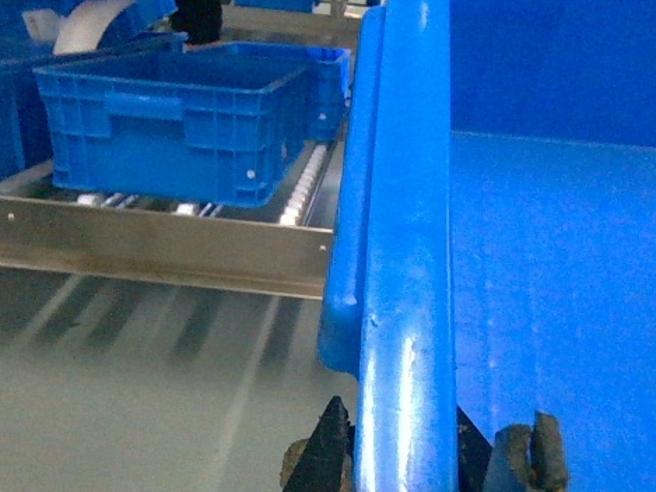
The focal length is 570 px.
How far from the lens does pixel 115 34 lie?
4.096 ft

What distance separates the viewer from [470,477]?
76mm

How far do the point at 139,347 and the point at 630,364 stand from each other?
95.8 centimetres

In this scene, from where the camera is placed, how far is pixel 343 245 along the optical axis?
0.105 metres

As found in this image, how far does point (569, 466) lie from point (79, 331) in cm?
103.7

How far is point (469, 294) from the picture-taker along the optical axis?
0.261 m

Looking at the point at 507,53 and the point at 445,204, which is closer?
the point at 445,204

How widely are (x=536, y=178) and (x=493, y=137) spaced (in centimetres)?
3.4

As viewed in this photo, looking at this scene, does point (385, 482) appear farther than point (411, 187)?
No

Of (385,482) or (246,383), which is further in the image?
(246,383)

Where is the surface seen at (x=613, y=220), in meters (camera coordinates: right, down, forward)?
(0.149, -0.013, 0.294)

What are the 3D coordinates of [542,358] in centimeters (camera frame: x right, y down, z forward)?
(9.7, 5.1, 25.1)

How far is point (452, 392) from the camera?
83 mm

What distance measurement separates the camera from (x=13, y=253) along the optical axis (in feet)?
2.344

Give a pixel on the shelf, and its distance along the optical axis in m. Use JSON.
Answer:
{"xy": [300, 192], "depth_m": 0.934}

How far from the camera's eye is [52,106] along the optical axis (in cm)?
81.2

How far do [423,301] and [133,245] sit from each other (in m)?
0.685

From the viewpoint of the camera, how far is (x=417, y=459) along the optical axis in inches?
2.95
